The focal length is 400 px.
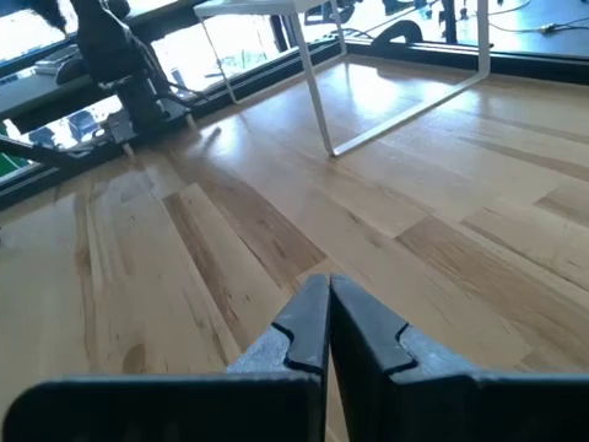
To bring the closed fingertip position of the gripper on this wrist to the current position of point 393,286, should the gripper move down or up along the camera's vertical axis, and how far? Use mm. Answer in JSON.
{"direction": "down", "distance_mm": 23}

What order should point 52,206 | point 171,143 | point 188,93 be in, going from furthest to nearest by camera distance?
point 188,93, point 171,143, point 52,206

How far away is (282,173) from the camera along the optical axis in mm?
427

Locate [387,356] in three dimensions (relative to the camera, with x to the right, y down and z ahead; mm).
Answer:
(15, 22, 63)

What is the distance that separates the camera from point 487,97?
43.2 centimetres

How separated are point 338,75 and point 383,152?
292mm

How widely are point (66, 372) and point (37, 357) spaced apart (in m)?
0.040

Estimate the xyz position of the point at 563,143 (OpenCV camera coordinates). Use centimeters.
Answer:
(22.3, -6.5, 32.8)

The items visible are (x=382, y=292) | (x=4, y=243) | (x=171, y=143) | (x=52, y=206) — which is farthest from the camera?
(x=171, y=143)

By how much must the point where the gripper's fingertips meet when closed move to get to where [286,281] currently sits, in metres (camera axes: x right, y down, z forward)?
(-0.016, 0.025, 0.181)

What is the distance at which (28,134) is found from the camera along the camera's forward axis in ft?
3.123

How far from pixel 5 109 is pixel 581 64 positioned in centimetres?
109.5

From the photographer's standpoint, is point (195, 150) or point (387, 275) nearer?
point (387, 275)

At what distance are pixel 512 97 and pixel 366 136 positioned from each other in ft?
0.511

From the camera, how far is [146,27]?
980 mm

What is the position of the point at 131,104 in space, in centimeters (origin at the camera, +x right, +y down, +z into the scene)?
(-25.3, -18.1, 61.8)

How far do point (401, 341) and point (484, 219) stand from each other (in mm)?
247

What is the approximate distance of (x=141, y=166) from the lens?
566 mm

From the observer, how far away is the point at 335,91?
1.923 ft

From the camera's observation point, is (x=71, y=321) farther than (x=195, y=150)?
No

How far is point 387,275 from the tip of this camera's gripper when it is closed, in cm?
16.7

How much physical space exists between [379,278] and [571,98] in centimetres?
28.5

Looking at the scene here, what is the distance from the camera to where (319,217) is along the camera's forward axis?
1.124 feet

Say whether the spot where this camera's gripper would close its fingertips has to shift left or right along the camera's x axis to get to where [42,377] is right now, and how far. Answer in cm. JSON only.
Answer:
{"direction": "left", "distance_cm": 19.1}

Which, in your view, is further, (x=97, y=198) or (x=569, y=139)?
(x=97, y=198)

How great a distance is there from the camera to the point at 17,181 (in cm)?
61.1

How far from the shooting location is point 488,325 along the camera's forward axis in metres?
0.216
